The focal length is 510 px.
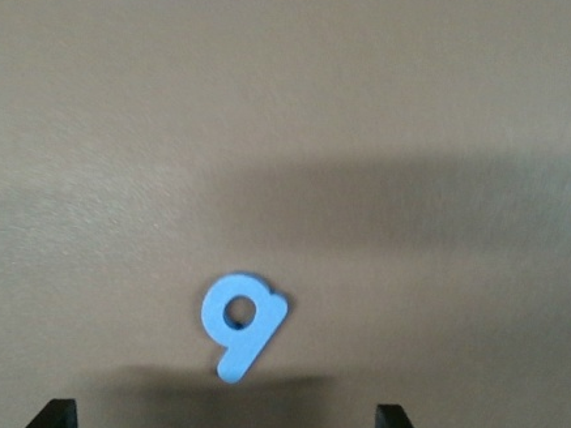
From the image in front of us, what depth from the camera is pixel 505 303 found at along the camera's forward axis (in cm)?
17.1

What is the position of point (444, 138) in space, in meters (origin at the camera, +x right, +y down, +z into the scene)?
(0.052, -0.024, 0.170)

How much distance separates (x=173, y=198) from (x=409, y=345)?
9.4 cm

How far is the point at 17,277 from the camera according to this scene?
170mm

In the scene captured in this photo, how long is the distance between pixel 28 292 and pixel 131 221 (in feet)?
0.15

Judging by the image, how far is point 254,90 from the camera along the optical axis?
0.17m

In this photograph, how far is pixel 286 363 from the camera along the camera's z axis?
6.75 inches

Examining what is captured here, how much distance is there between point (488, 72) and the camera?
0.17 metres

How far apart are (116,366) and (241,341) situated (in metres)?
0.05

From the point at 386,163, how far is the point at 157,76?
0.268 ft

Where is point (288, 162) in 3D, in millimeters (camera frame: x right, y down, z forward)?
(1, -17, 170)

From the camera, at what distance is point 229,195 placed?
0.559 ft

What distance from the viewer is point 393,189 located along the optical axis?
17.0 centimetres

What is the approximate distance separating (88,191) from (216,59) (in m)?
0.06

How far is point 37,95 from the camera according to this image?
0.17 meters

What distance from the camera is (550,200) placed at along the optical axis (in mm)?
171

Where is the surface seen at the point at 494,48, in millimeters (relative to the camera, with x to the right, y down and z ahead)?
(68, -53, 170)
